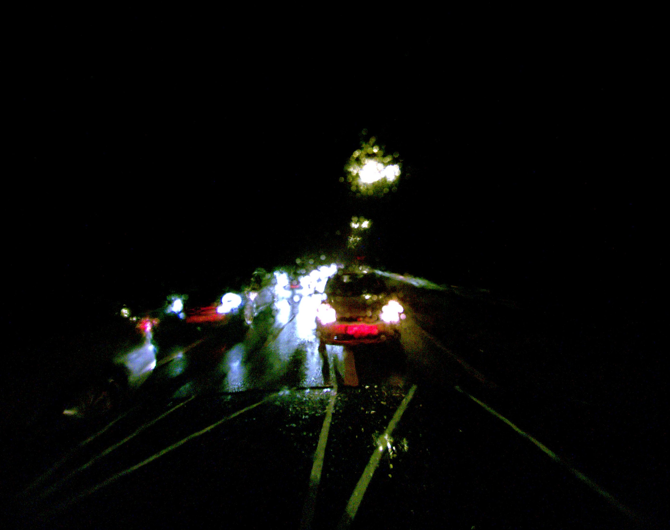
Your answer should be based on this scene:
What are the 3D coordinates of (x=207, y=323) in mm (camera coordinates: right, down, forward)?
(-3036, 1305, 5558)

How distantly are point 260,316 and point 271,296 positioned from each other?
31.4 inches

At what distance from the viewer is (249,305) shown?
653cm

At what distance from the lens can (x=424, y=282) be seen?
10.0 m

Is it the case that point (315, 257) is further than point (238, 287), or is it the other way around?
point (315, 257)

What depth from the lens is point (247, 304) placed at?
6.56 meters

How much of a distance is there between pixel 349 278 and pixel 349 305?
1.46 meters

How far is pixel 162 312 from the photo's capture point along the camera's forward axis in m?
5.35

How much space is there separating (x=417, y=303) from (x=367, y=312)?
5.55 m

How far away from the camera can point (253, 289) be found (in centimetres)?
700

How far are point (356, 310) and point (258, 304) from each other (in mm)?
4089

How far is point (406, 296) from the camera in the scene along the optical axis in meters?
10.9

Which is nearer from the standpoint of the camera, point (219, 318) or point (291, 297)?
point (219, 318)

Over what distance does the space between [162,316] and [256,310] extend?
224cm

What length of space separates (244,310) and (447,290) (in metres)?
6.29

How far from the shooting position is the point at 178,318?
216 inches

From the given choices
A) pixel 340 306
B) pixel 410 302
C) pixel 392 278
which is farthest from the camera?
pixel 392 278

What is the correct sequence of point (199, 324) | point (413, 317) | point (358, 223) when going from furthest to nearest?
point (358, 223), point (413, 317), point (199, 324)

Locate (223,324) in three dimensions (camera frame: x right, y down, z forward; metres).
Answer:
(-2.71, 1.38, 5.67)

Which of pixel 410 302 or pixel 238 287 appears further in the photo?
pixel 410 302

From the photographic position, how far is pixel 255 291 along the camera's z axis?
706cm

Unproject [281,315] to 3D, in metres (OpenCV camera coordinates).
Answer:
(-1.94, 1.69, 8.31)

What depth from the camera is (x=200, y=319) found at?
5551 mm
